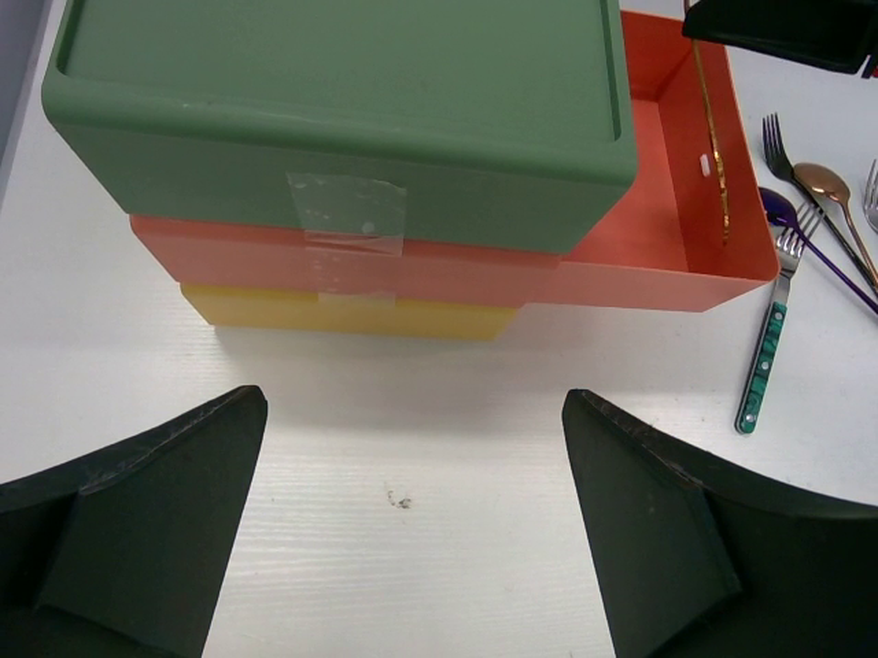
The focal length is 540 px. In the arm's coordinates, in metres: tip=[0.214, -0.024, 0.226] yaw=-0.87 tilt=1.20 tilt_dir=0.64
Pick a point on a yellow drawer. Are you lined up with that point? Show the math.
Yellow drawer: at (227, 307)
Going straight down, the gripper lands at: (372, 463)
Gap right in the picture ≈ -0.092 m
Gap up in the picture ≈ 0.083 m
Picture right, in the arm's axes = (cos(yaw), sin(yaw)) = (cos(-0.87), sin(-0.87)) = (0.645, -0.764)
Picture up, in the arm's axes = (-sin(yaw), cos(yaw)) = (0.764, 0.645)
Move = gap right × picture right + gap up × picture up = -0.092 × (0.645, -0.764) + 0.083 × (0.764, 0.645) = (0.004, 0.124) m
Target = tip + move = (0.214, -0.024) + (0.004, 0.124) = (0.218, 0.100) m
Distance to move = √(0.004² + 0.124²) = 0.124 m
Lined up (within 0.02 m)? 0.124 ≥ 0.02, so no
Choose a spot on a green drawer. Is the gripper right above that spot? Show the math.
Green drawer: at (468, 122)
Going straight down, the gripper lands at: (372, 463)
Gap right in the picture ≈ 0.017 m
Gap up in the picture ≈ 0.095 m
Picture right, in the arm's axes = (cos(yaw), sin(yaw)) = (cos(-0.87), sin(-0.87)) = (0.645, -0.764)
Picture up, in the arm's axes = (-sin(yaw), cos(yaw)) = (0.764, 0.645)
Move = gap right × picture right + gap up × picture up = 0.017 × (0.645, -0.764) + 0.095 × (0.764, 0.645) = (0.084, 0.048) m
Target = tip + move = (0.214, -0.024) + (0.084, 0.048) = (0.298, 0.024) m
Distance to move = √(0.084² + 0.048²) = 0.097 m
Lined up (within 0.02 m)? 0.097 ≥ 0.02, so no
